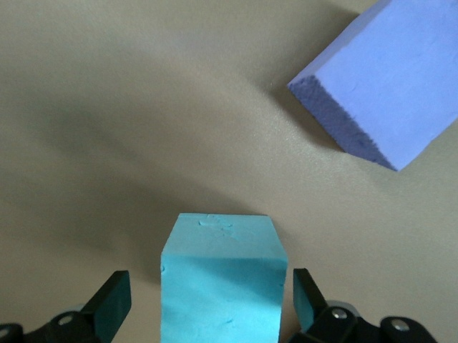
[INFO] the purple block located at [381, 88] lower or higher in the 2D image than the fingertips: higher
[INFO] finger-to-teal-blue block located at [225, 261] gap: 38 mm
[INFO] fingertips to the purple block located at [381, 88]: 75 mm right, 101 mm up, 35 mm back
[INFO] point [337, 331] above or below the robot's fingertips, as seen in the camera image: below
